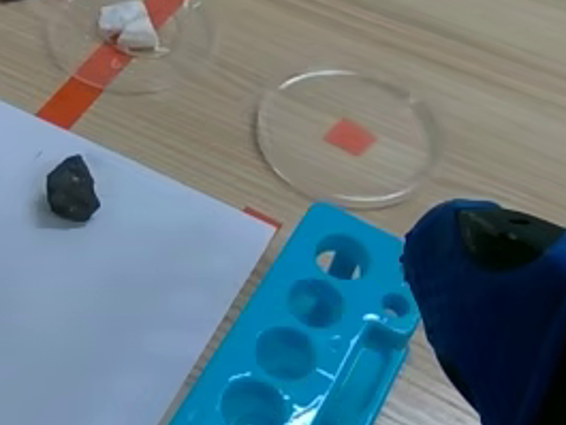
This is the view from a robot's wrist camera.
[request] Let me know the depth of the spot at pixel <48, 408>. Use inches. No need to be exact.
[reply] Around 12 in.
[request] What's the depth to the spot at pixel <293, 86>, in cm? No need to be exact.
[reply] It's about 45 cm away.
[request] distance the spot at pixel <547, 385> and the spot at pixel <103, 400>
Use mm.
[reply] 254 mm or so.
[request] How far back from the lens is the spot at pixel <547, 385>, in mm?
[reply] Depth: 96 mm.
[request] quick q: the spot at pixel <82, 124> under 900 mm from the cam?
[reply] Yes.
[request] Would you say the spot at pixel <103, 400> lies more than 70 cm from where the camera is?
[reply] No.
